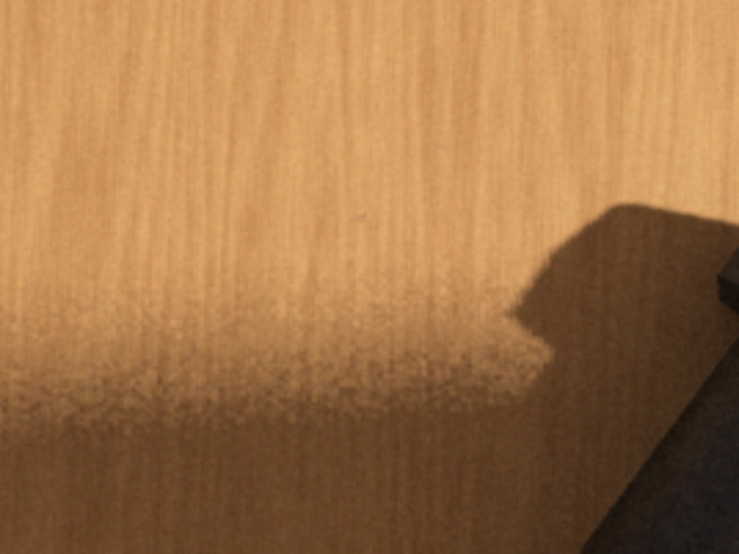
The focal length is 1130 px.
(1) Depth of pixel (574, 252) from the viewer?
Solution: 17.0 centimeters, roughly.
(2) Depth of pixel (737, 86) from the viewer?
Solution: 17.1 centimeters, roughly.
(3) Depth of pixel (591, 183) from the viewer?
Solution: 16.9 centimeters, roughly.
